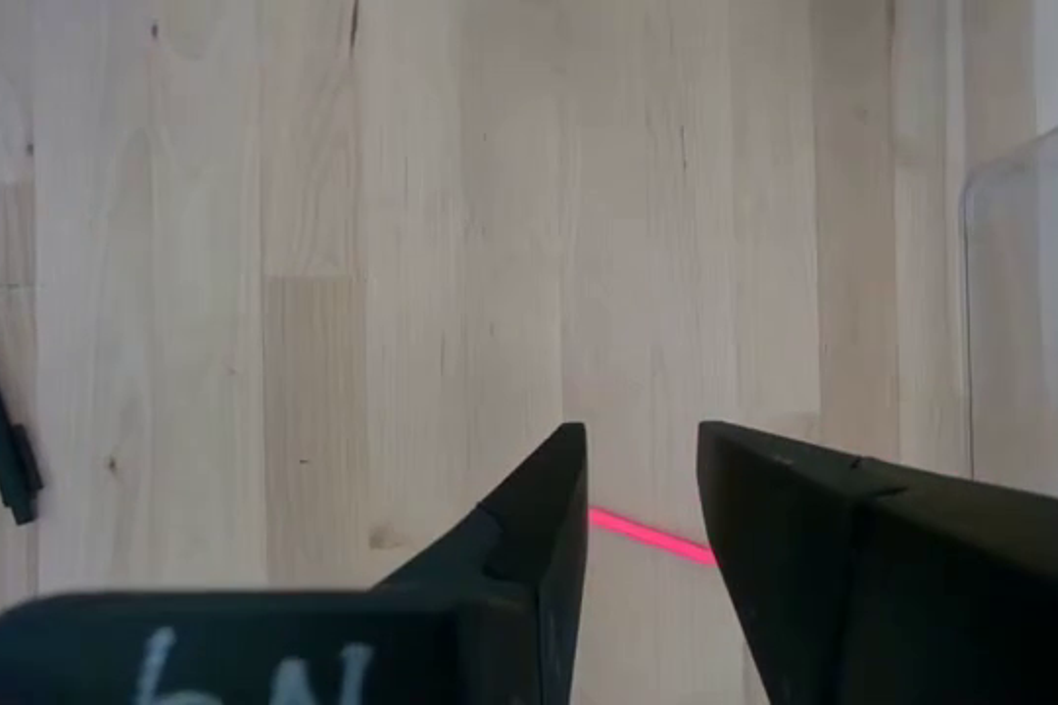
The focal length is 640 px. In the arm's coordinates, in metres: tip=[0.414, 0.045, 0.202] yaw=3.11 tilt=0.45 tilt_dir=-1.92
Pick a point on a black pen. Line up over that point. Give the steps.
Black pen: pixel (4, 437)
Where the gripper would land: (534, 420)
Error right in the image ≈ -0.232 m
Error up in the image ≈ -0.008 m
Image right, in the arm's axes = (cos(yaw), sin(yaw)) = (cos(3.11), sin(3.11)) = (-1.000, 0.032)
Image up, in the arm's axes = (-sin(yaw), cos(yaw)) = (-0.032, -1.000)
Move = error right · image right + error up · image up = -0.232 · (-1.000, 0.032) + (-0.008) · (-0.032, -1.000) = (0.232, 0.001) m
New position = tip + move = (0.414, 0.045) + (0.232, 0.001) = (0.646, 0.046) m
Length of the move = √(0.232² + 0.001²) = 0.232 m
Lined up to begin with (within 0.02 m)? 0.232 ≥ 0.02, so no
